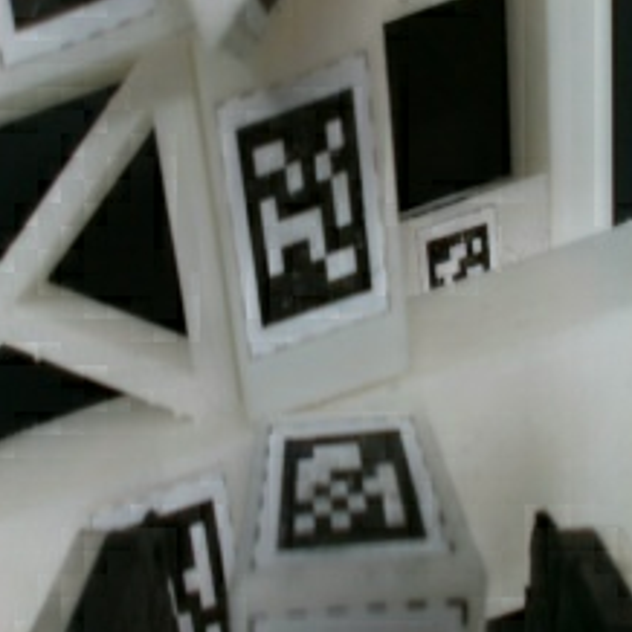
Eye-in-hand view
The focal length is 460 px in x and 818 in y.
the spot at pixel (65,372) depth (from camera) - 18.4cm
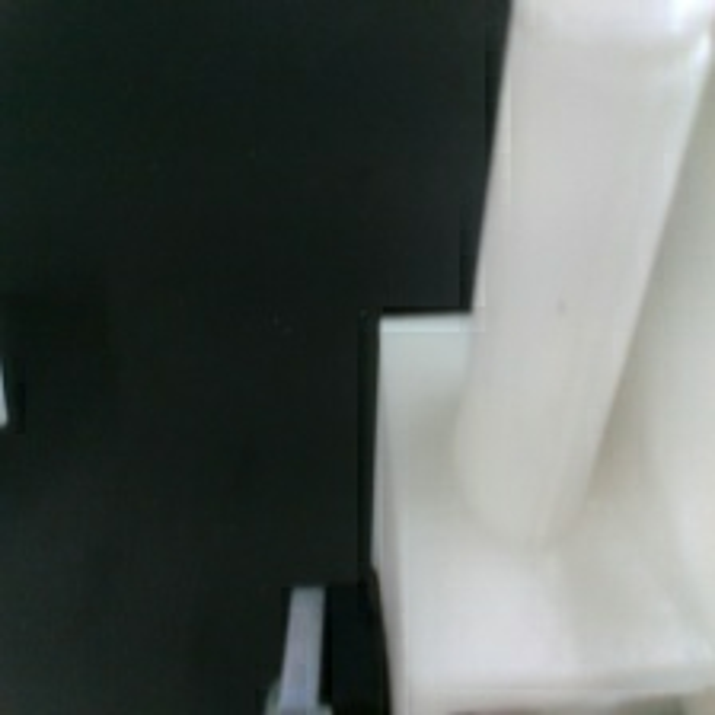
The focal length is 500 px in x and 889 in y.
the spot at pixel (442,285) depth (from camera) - 16.2cm
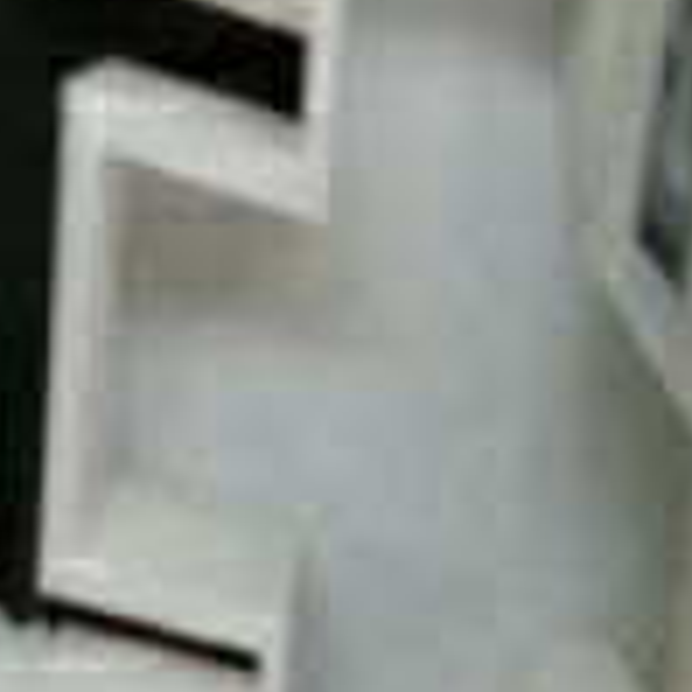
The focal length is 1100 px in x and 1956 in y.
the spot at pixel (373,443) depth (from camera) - 18.0cm
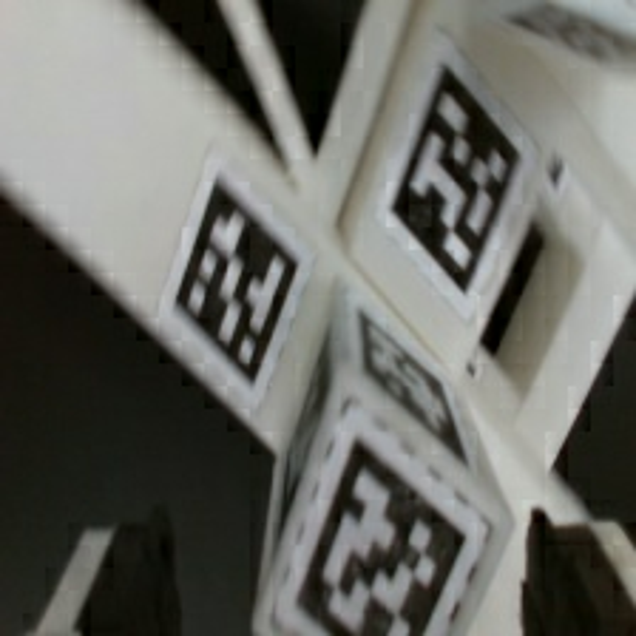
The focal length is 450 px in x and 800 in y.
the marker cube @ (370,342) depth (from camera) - 8.3cm
